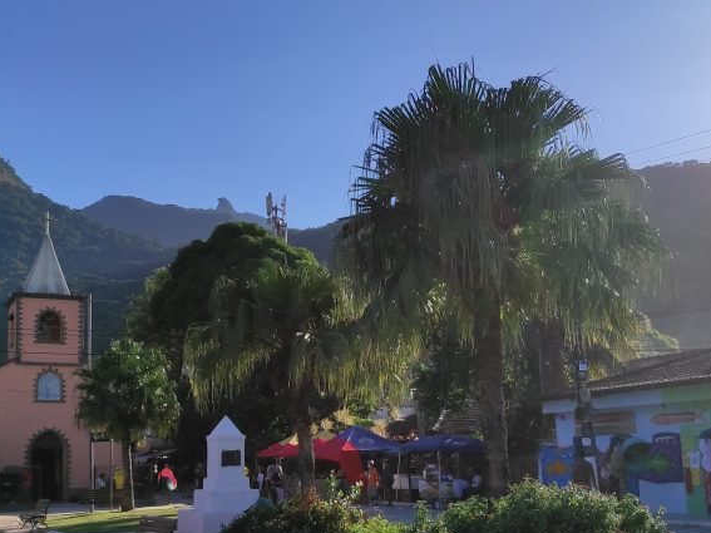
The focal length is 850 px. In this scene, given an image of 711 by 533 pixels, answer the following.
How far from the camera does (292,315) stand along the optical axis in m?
17.6

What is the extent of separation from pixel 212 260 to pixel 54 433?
490 inches

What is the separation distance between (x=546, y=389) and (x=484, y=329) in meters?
19.6

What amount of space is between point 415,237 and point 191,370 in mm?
8406

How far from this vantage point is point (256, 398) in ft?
142

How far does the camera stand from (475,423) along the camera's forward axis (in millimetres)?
35557

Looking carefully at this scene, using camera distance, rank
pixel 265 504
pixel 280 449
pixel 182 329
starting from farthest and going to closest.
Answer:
pixel 182 329 → pixel 280 449 → pixel 265 504

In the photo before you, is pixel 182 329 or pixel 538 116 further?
pixel 182 329

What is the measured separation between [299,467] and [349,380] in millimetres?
2025

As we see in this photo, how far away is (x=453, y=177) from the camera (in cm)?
1136

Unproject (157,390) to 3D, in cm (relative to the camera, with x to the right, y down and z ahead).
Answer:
(-752, 472, 3188)

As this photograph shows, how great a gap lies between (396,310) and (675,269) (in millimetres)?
4045

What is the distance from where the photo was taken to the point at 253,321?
17471 millimetres

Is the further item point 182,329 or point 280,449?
point 182,329

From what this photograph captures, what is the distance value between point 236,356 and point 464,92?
8.12 metres

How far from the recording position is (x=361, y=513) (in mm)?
15077

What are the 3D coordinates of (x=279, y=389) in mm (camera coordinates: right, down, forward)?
(-1722, 2766, 18931)

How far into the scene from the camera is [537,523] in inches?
369

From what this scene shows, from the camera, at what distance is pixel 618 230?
470 inches

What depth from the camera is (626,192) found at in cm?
1221

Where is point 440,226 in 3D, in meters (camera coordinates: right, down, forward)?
(1.11, -0.52, 11.19)

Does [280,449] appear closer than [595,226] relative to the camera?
No

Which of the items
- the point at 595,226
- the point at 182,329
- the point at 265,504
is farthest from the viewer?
the point at 182,329
